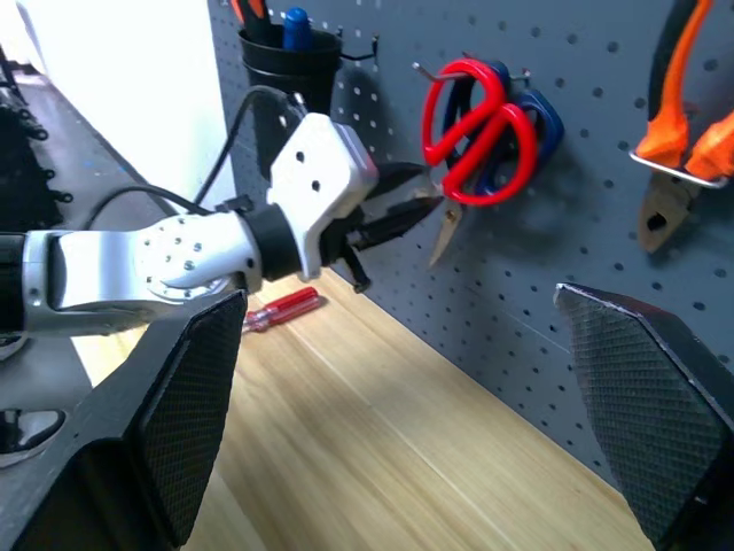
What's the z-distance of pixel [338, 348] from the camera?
approximately 47.4 cm
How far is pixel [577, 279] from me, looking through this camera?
approximately 32.7 cm
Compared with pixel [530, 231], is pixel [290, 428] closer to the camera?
no
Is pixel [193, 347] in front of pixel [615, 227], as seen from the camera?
yes
